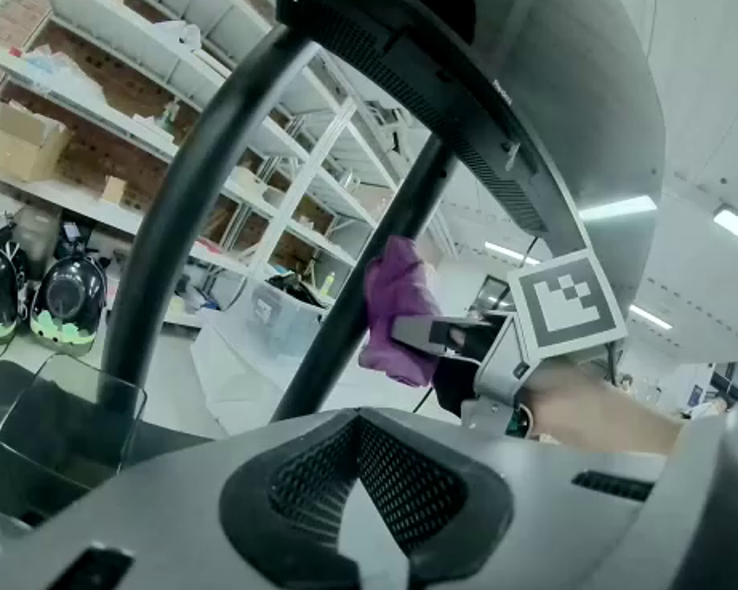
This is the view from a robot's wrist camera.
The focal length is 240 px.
Not the pixel distance, the real one: how far is the slanted pole at pixel x=365, y=282 from the surface at x=253, y=234?
approximately 2.089 m
In this image, is the slanted pole at pixel x=365, y=282 over 0.49 m away from the camera? Yes or no?
no
distance from the surface at x=479, y=349 to the surface at x=320, y=368?
approximately 0.172 m
Work out how far the surface at x=159, y=235 is from the camera's viewpoint.
approximately 0.151 m
How far away does the surface at x=253, y=234 sit from the point where this was shot?
approximately 1.997 m
Could you work out the distance between the surface at x=159, y=235 and the surface at x=220, y=215?
approximately 1.950 m
What's the depth to the surface at x=479, y=349?
approximately 0.172 m
Less than 0.4 m from the camera: is that where the surface at x=320, y=368 is? Yes or no?
yes
